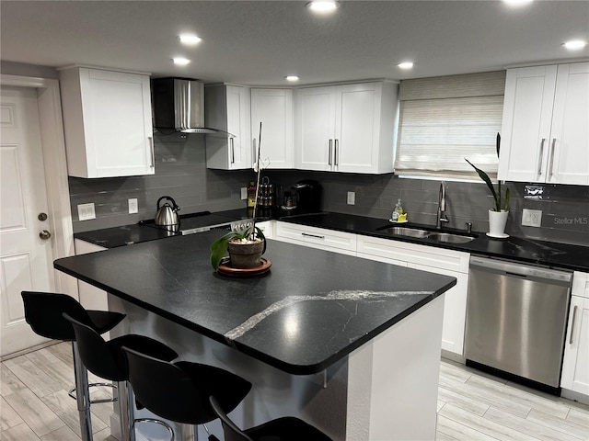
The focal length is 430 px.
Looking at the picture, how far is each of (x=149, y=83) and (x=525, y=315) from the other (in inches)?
132

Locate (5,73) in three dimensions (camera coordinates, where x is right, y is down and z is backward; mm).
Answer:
(-2082, -1063, -3121)

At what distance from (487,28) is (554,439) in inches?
91.0

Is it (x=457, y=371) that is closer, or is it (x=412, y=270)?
(x=412, y=270)

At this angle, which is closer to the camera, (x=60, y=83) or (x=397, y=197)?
(x=60, y=83)

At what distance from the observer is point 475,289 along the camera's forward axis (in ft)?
10.3

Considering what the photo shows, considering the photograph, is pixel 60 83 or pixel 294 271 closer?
pixel 294 271

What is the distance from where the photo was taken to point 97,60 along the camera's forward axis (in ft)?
9.72

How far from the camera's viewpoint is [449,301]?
10.8 ft

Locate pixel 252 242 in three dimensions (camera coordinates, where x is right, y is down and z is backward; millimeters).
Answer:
(-194, 100, -2008)

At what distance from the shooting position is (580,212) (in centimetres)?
321

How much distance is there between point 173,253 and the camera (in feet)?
8.04

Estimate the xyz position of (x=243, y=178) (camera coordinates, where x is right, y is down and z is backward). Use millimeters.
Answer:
(-575, -471, -4883)

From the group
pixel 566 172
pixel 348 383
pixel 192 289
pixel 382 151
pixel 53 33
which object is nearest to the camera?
pixel 348 383

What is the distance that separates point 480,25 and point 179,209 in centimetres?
297

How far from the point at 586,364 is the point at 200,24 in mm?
3041

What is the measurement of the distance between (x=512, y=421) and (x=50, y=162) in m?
3.80

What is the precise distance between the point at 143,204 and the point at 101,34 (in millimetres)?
1988

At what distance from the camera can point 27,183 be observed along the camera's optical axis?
345 cm

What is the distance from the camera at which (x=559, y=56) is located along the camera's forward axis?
2.74 meters

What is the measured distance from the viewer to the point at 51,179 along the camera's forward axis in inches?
138

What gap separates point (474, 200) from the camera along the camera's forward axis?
369 centimetres

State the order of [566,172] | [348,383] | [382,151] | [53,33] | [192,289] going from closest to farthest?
[348,383] → [192,289] → [53,33] → [566,172] → [382,151]
